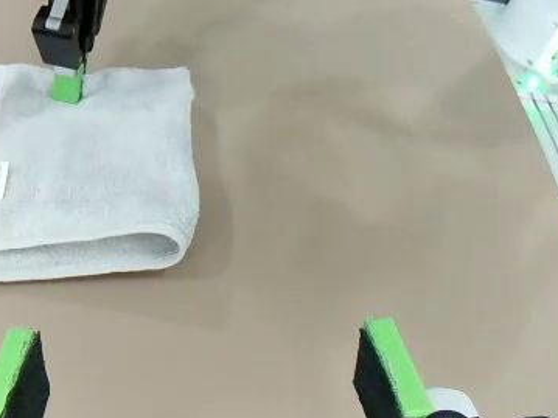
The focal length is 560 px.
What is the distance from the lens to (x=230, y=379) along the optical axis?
319 mm

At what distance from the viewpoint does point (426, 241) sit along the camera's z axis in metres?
0.406

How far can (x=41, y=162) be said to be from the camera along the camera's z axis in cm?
37.4

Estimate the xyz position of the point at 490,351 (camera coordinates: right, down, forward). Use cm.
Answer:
(14.5, 9.7, 35.8)

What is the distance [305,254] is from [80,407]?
7.00 inches

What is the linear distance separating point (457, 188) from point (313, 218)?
13.0cm

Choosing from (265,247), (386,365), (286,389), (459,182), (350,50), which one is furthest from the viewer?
(350,50)

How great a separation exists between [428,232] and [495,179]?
0.096 meters

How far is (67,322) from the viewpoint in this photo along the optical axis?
0.321 metres

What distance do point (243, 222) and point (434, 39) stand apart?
32.8 cm

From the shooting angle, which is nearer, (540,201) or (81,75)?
(81,75)

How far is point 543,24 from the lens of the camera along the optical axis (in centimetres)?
74.8

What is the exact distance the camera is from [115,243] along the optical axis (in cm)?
36.0

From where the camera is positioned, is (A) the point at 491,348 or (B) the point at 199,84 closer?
(A) the point at 491,348

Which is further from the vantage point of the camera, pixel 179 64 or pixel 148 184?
pixel 179 64

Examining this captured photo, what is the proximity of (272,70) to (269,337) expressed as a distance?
0.257 meters

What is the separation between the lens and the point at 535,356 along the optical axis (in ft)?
1.179

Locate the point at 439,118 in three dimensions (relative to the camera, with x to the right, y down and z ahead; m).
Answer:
(0.146, -0.079, 0.492)

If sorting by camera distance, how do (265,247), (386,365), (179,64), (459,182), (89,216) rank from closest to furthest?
(386,365) → (89,216) → (265,247) → (459,182) → (179,64)

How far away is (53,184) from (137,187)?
0.059 m

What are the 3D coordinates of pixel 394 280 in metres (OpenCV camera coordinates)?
(0.079, 0.049, 0.380)

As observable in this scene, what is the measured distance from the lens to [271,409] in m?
0.313

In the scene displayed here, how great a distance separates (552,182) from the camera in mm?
469
